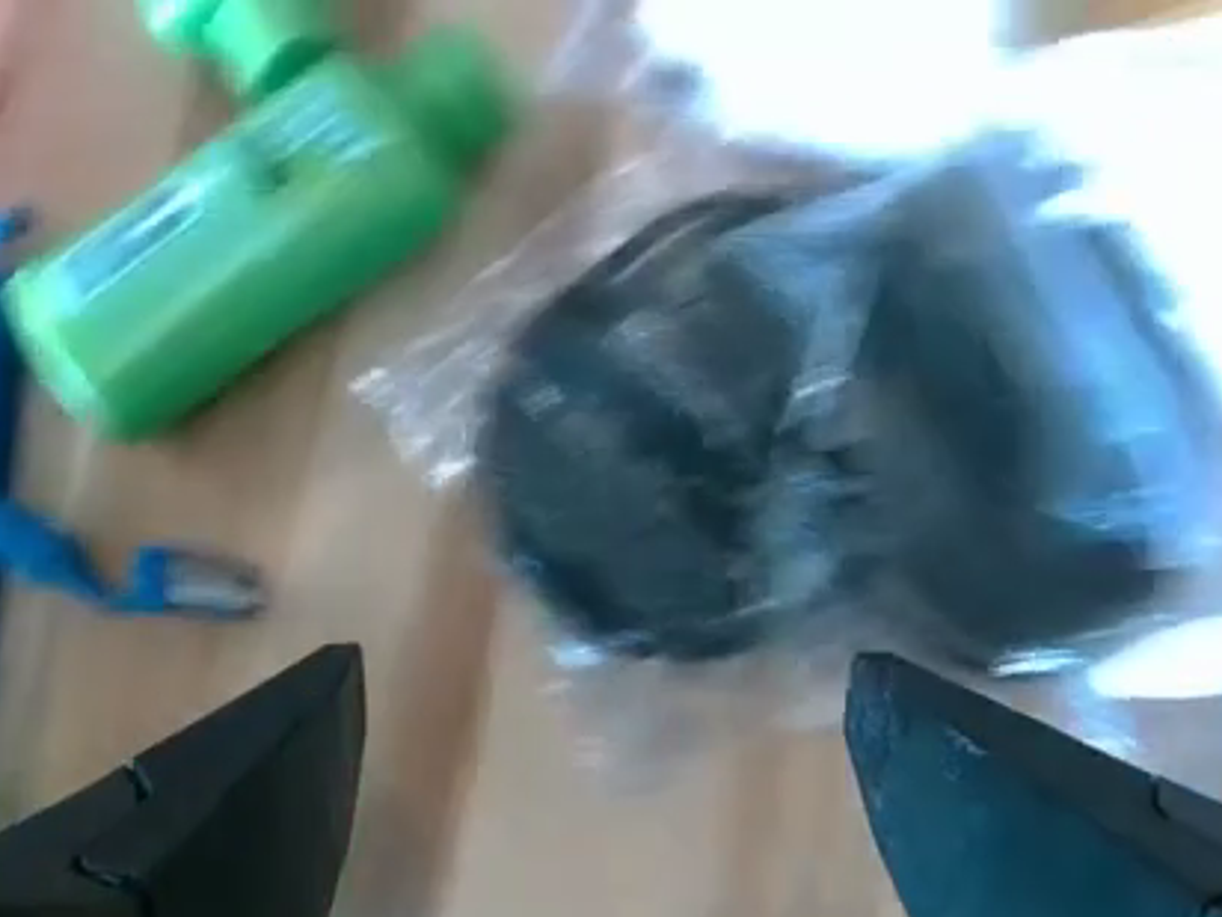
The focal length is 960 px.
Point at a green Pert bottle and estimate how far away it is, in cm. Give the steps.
Position in the image: (312, 197)
Opposite edges: (44, 384), (493, 68)
Apparent span = √((493 − 44)² + (384 − 68)²) = 549 px
Real span ≈ 10.1 cm
Distance from the camera = focal length × real span / apparent span = 960 × 10.1 / 549 = 17.7 cm
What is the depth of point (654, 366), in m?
0.179
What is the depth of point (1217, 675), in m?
0.161
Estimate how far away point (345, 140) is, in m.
0.173
